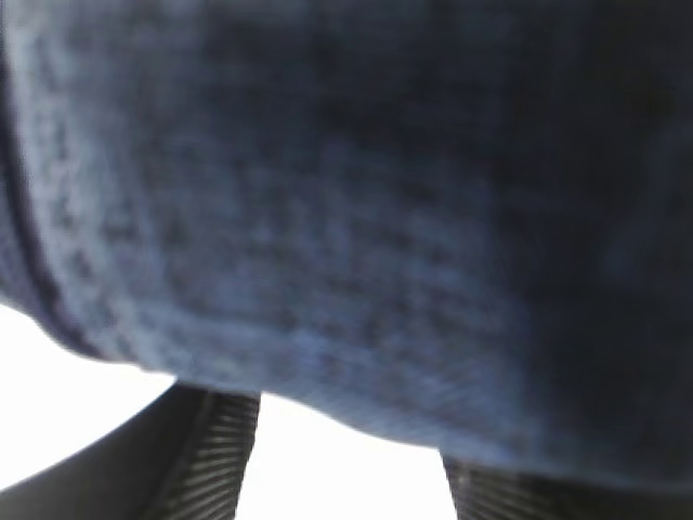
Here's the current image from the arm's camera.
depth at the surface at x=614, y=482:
61 mm.
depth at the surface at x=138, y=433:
74 mm.
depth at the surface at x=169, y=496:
61 mm.
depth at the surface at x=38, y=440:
242 mm.
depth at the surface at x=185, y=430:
75 mm.
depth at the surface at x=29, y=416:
247 mm.
